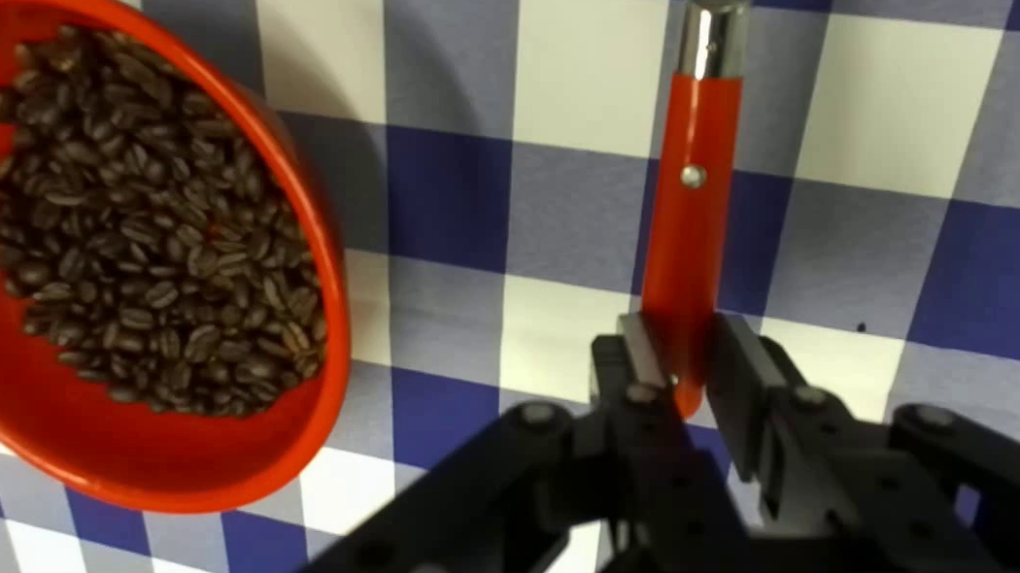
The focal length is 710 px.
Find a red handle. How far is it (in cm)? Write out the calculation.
Pixel: (705, 100)
Endpoints: (649, 240), (722, 248)
Size in the image = sqrt((722 - 649)^2 + (248 - 240)^2) = 73 px
True size ≈ 1.6 cm
Distance = focal length * true size / size in the image = 710 * 1.6 / 73 = 15.6 cm
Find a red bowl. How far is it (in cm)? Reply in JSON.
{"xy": [148, 461], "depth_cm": 24.9}
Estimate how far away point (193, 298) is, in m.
0.249
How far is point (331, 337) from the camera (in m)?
0.190
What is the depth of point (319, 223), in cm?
17.8
